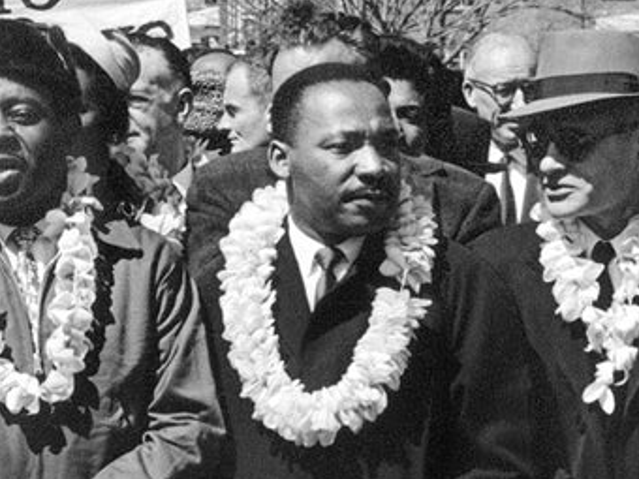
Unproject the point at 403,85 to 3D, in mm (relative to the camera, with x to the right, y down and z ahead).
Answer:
(264, -491, 7652)

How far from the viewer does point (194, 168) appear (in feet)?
26.1

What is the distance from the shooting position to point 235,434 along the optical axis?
5.10 meters

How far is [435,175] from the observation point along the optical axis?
7180 mm

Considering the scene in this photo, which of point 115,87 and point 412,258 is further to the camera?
point 115,87

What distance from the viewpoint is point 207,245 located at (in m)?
5.78

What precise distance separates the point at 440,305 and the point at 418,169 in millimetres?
2105

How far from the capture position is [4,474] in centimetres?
488

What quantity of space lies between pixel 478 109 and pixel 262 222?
4.07 meters

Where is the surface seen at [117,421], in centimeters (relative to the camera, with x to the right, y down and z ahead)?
(-42, 38, 496)

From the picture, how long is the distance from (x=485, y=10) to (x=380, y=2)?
1.41 metres

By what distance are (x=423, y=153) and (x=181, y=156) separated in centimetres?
88

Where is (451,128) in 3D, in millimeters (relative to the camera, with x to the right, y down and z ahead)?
(475, -401, 8709)

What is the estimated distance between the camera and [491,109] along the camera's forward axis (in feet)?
28.4

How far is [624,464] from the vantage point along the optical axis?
526 centimetres

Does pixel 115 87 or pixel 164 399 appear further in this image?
pixel 115 87

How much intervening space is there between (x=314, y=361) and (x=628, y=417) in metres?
0.73

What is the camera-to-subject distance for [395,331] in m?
4.94

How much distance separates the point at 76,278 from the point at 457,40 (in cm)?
2512

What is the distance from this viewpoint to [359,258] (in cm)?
510

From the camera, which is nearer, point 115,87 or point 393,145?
point 393,145
